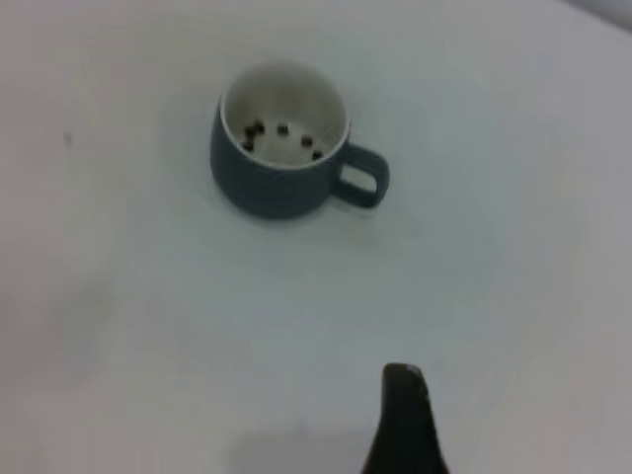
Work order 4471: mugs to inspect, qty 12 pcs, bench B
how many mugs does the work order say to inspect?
12 pcs
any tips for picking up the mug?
Grip it by the handle or rim and keep it upright so the small bits inside don't spill out.
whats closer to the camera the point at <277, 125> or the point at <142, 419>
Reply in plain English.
Of the point at <277, 125> and the point at <142, 419>, the camera is closer to the point at <142, 419>.
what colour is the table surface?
White or light grey
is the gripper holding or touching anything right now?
No, it doesn't appear to be holding or touching anything.
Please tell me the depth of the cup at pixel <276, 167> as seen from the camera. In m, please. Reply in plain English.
The cup at pixel <276, 167> lies at roughly 0.371 m from the camera.
